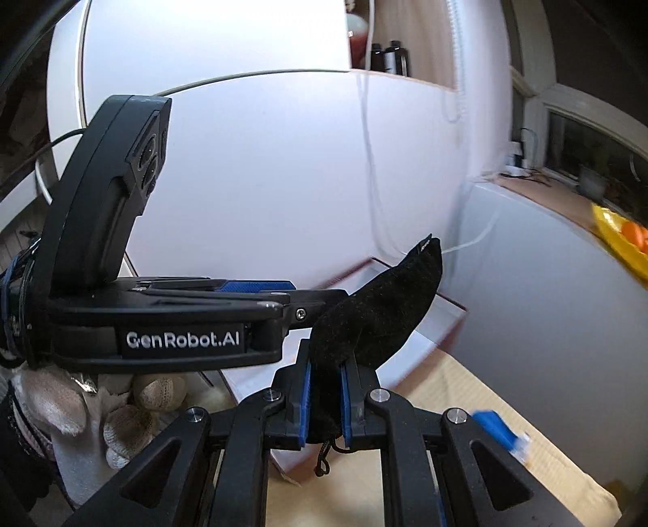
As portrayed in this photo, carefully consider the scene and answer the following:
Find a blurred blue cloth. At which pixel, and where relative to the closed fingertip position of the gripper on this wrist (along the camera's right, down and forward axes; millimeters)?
(500, 434), offset (213, 150, 79)

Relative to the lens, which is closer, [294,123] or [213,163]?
[213,163]

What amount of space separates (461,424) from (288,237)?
29.0cm

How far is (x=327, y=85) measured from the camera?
23.0cm

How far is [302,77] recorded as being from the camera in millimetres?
211

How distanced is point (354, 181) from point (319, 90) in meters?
0.136

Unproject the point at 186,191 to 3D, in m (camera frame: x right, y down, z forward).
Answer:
(-0.144, -0.093, 0.215)

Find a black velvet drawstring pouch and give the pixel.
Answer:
(379, 312)

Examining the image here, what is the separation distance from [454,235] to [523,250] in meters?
0.188

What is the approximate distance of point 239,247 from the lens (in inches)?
11.15

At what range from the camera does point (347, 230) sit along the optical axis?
366 millimetres

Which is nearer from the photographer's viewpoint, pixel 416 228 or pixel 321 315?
pixel 321 315

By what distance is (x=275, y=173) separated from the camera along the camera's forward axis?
10.28 inches

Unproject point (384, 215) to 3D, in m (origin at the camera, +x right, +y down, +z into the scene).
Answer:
(0.095, -0.109, 0.392)

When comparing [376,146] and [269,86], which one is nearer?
[269,86]

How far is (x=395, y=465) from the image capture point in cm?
4.7

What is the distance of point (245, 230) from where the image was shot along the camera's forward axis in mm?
277

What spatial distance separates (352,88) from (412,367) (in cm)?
34.4

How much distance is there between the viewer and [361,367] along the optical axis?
96 mm
